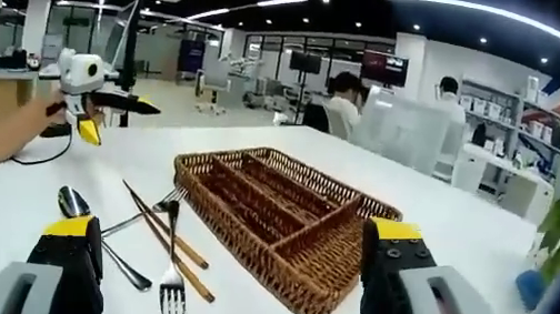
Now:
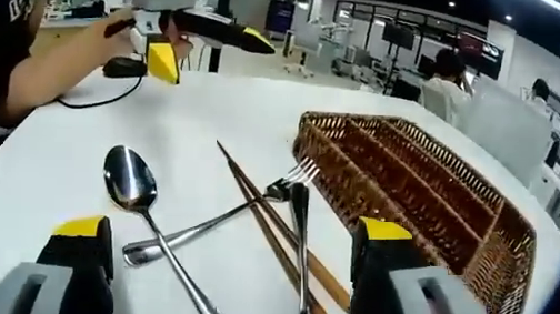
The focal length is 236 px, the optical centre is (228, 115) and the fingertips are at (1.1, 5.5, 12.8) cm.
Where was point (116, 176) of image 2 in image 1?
[66, 202]
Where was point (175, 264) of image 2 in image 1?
[103, 244]
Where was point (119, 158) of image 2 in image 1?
[66, 193]
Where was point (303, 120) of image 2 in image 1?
[176, 161]
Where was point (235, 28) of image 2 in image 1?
[131, 99]
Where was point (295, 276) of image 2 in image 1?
[167, 248]
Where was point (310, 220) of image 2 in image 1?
[178, 220]
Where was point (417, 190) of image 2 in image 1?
[259, 198]
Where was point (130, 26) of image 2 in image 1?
[63, 108]
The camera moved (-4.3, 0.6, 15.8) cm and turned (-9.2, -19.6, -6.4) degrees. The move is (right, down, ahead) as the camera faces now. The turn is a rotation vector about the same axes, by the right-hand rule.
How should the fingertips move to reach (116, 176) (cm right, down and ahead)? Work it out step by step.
Match in image 1: (66, 202)
Lens distortion: too large to triangulate
Estimated depth ≈ 17.4 cm
Right of the camera ≈ -9.3 cm
Down from the camera ≈ 5.1 cm
Offset = (right, down, depth) − fingertips = (-9.3, 5.1, 17.4) − (1.1, 5.5, 12.8) = (-10.4, -0.4, 4.6) cm
Would the fingertips close on that exact spot? no
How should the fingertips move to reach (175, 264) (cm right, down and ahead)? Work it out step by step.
Match in image 1: (103, 244)
Lens distortion: too large to triangulate
Estimated depth ≈ 13.3 cm
Right of the camera ≈ -3.6 cm
Down from the camera ≈ 10.1 cm
Offset = (right, down, depth) − fingertips = (-3.6, 10.1, 13.3) − (1.1, 5.5, 12.8) = (-4.7, 4.6, 0.5) cm
Would the fingertips close on that exact spot? no
